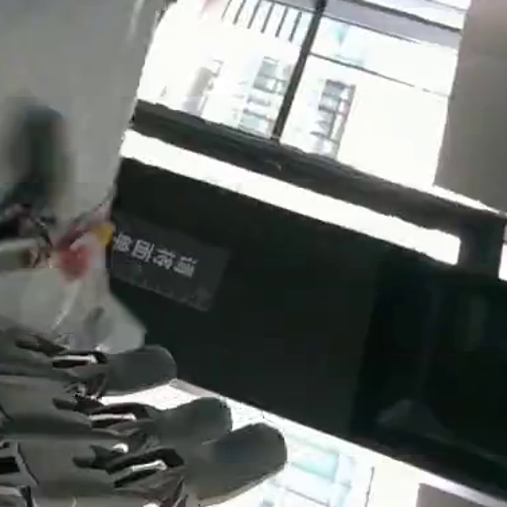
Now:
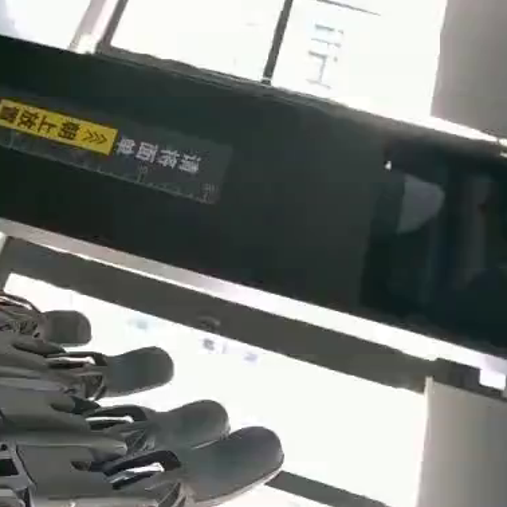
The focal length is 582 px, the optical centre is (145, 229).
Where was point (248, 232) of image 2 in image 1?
[240, 343]
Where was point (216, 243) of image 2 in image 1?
[206, 352]
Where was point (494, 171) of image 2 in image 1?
[490, 292]
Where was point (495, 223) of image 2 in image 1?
[491, 353]
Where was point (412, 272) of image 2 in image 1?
[403, 400]
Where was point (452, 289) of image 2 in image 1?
[444, 420]
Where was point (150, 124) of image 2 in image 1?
[150, 221]
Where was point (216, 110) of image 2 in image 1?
[217, 212]
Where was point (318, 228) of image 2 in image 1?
[311, 345]
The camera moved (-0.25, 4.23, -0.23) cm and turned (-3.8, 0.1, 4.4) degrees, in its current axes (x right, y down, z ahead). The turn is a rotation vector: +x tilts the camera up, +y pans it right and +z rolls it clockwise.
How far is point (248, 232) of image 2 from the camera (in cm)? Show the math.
Same point in image 1: (240, 343)
Lens distortion: small
With the camera's turn undone = (240, 343) rotated by (3.8, -0.1, -4.4) degrees = (245, 296)
Disparity in y = 296 − 232 = 64 px
Pixels from centre = 296 − 229 = 67 px
Depth = (focal length × move down − pixels from centre × move ahead) ÷ disparity = (582 × 4.23 − 67 × (-0.23)) ÷ 64 = (2461.86 − (-15.41)) ÷ 64 = 2477.27 ÷ 64 = 38.7 cm
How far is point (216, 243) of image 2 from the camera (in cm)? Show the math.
Same point in image 1: (206, 352)
Lens distortion: small
With the camera's turn undone = (206, 352) rotated by (3.8, -0.1, -4.4) degrees = (212, 307)
Disparity in y = 307 − 243 = 64 px
Pixels from centre = 307 − 229 = 78 px
Depth = (focal length × move down − pixels from centre × move ahead) ÷ disparity = (582 × 4.23 − 78 × (-0.23)) ÷ 64 = (2461.86 − (-17.94)) ÷ 64 = 2479.8 ÷ 64 = 38.7 cm
